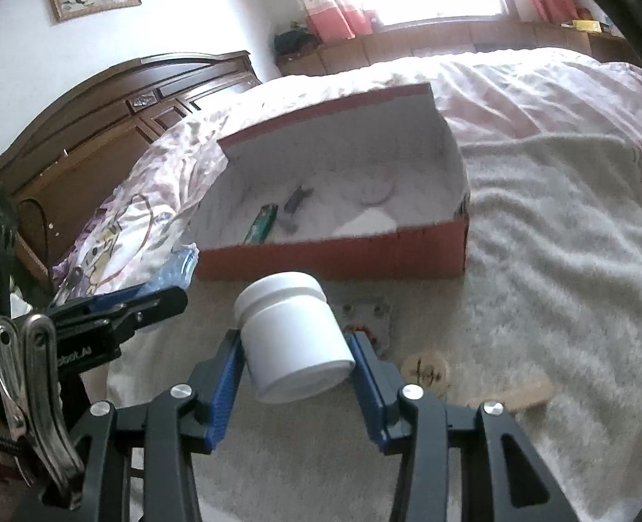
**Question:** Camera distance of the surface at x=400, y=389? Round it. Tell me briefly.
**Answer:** Maybe 8 centimetres.

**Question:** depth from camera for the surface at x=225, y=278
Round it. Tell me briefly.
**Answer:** It's roughly 28 centimetres from the lens.

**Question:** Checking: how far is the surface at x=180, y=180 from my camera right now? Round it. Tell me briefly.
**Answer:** Looks like 61 centimetres.

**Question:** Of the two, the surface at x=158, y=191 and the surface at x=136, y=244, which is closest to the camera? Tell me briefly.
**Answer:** Going with the surface at x=136, y=244.

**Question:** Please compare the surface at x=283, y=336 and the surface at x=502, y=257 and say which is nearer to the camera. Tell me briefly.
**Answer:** It's the surface at x=283, y=336.

